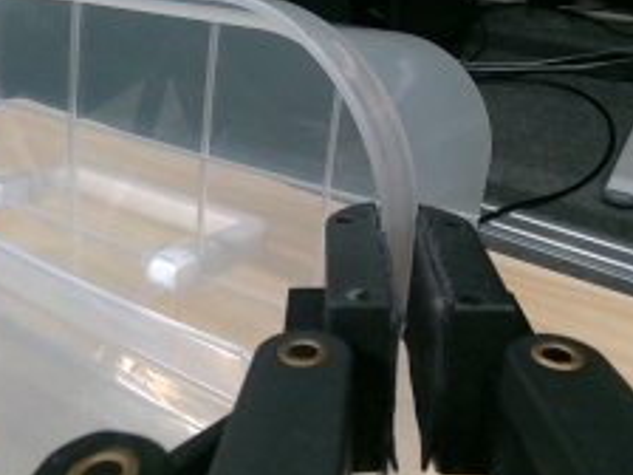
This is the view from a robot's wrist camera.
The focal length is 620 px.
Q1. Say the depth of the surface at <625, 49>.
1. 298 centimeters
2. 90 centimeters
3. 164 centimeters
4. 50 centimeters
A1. 3

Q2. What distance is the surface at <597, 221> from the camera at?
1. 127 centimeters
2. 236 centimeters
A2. 1

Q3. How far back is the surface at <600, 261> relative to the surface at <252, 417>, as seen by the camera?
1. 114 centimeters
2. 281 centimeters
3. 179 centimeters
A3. 1

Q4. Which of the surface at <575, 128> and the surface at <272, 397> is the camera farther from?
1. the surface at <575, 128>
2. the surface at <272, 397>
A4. 1

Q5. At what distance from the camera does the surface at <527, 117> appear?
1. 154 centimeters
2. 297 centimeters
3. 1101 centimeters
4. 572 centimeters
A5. 1

